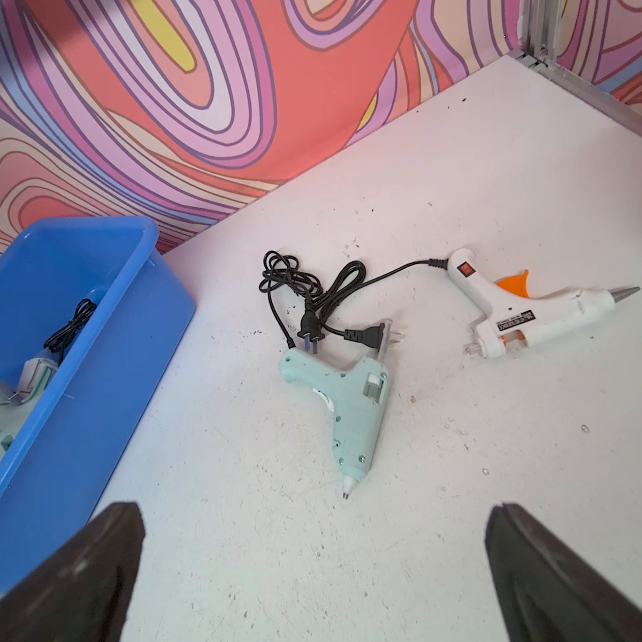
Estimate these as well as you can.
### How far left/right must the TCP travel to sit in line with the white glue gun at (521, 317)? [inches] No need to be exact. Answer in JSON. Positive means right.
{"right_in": 7}

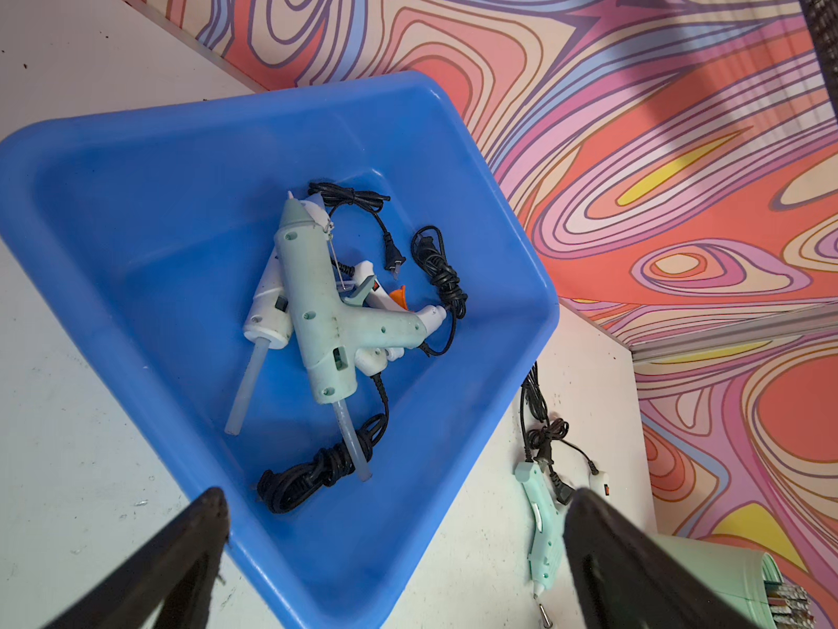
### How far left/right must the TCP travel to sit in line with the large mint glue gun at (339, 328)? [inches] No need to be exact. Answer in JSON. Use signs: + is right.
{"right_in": -2}

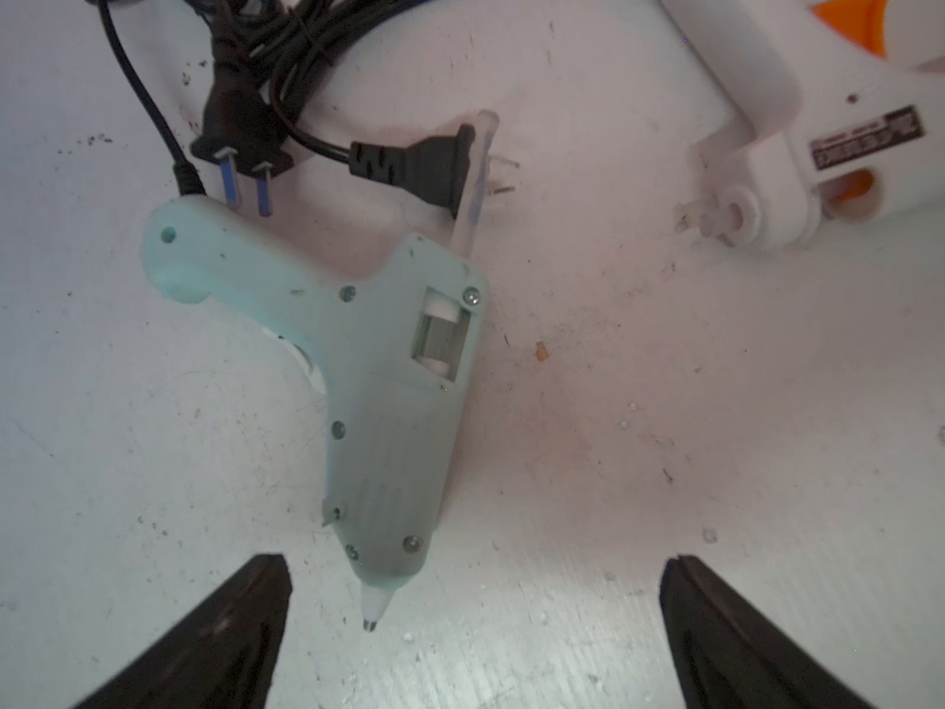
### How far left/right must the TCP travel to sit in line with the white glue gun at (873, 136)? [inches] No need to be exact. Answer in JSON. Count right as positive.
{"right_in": 4}

